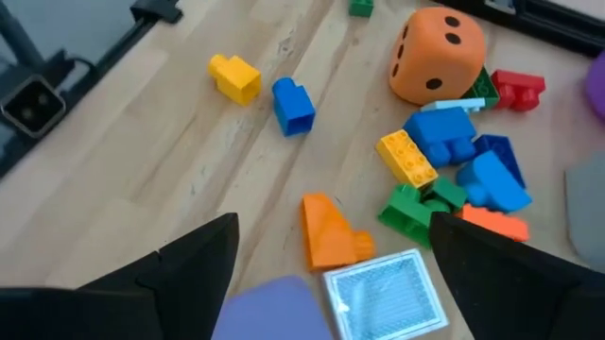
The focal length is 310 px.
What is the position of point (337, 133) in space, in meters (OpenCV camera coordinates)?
(0.038, -0.043, 0.343)

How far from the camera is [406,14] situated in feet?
1.486

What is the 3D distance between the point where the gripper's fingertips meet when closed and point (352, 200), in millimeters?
203

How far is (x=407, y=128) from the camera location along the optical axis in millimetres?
336

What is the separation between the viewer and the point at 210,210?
0.285 metres

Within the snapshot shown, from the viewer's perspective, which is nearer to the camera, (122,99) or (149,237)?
(149,237)

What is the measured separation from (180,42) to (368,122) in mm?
249

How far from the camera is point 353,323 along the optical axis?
241 millimetres

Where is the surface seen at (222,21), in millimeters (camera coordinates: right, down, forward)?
(-106, -197, 398)

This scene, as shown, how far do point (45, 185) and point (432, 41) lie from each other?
0.396 metres

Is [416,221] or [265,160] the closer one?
[416,221]

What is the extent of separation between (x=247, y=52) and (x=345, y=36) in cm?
13.6

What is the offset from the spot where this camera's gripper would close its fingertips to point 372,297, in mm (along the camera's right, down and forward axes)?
(47, 86, 143)

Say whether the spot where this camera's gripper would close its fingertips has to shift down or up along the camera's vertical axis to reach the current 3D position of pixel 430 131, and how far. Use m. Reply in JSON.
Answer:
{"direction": "up", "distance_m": 0.061}

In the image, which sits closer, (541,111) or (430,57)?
(430,57)

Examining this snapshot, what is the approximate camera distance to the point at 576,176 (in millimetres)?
338

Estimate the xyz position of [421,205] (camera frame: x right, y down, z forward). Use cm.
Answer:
(10.8, 3.1, 28.1)

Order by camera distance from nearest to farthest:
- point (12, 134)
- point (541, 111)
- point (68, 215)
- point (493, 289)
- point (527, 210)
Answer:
point (493, 289) → point (68, 215) → point (12, 134) → point (527, 210) → point (541, 111)

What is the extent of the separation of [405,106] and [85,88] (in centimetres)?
36.1

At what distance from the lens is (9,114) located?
0.258 m

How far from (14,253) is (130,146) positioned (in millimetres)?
125

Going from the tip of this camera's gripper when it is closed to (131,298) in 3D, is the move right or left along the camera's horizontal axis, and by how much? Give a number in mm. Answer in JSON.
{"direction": "left", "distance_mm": 40}

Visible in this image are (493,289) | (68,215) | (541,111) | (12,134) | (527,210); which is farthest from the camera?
(541,111)

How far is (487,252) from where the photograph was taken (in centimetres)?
7.6

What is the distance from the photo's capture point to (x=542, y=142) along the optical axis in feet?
1.233

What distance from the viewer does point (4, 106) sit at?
252mm

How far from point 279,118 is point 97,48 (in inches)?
9.07
